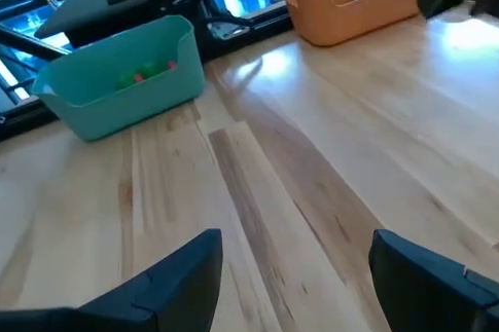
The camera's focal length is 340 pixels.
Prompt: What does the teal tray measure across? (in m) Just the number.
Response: 0.186

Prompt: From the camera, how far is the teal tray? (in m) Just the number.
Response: 0.471

